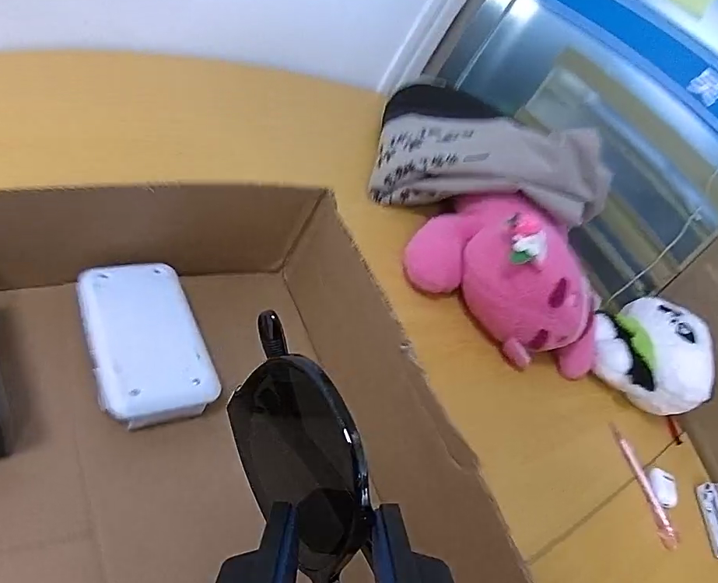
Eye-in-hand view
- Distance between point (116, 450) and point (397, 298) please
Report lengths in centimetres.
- 28.1 centimetres
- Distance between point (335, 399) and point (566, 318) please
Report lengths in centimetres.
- 35.4 centimetres
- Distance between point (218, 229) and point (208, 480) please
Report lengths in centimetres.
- 16.3 centimetres
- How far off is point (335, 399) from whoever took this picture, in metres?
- 0.115 metres
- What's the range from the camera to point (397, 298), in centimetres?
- 43.5 centimetres
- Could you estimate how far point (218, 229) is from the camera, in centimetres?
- 31.0 centimetres
